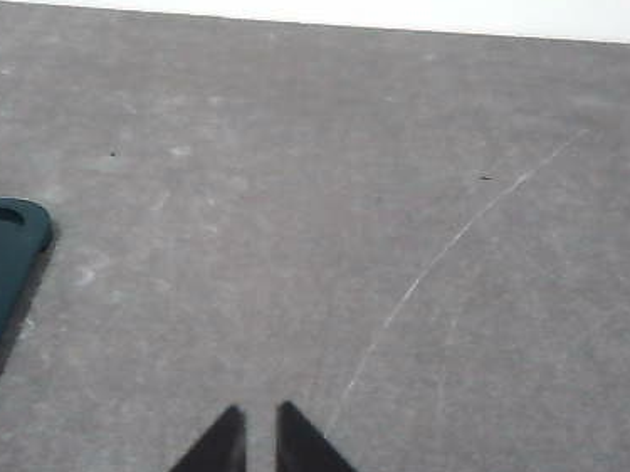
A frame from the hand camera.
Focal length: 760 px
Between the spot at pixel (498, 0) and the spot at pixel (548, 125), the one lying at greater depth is the spot at pixel (498, 0).
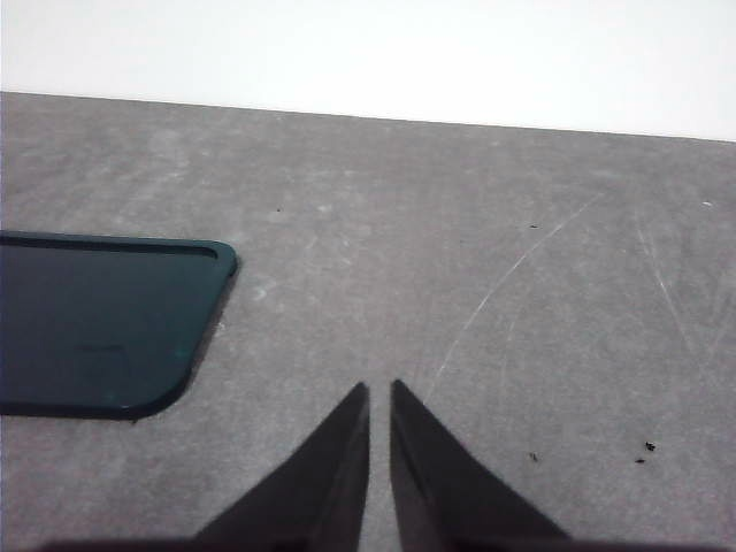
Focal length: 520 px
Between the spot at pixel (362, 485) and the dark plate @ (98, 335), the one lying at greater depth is the dark plate @ (98, 335).
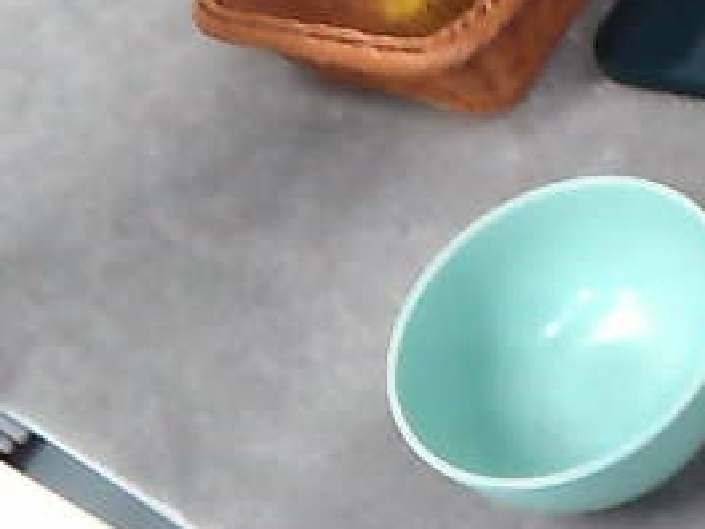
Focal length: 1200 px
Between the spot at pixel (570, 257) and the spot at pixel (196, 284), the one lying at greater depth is the spot at pixel (196, 284).
